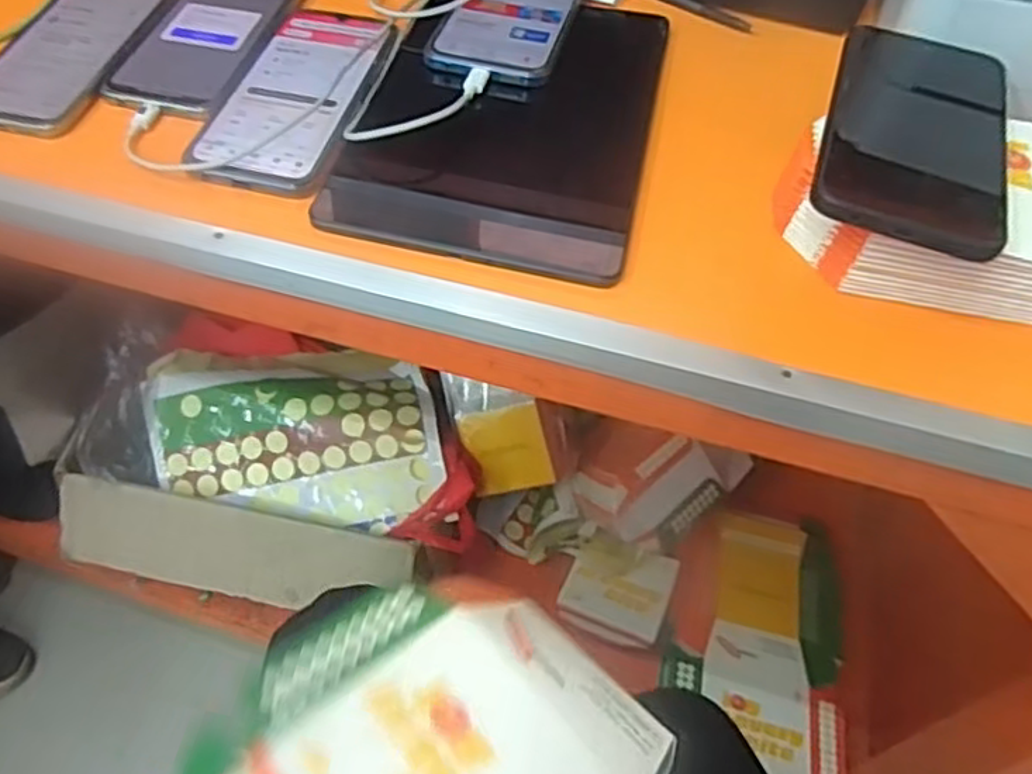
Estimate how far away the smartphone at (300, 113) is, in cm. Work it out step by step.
Edge pixels: (363, 18), (234, 185)
True span parallel to the image plane ≈ 13.0 cm
Span in the image = √((363 − 234)² + (185 − 18)²) = 211 px
Focal length ≈ 840 px
Distance = focal length × true span / span in the image = 840 × 13.0 / 211 = 51.8 cm
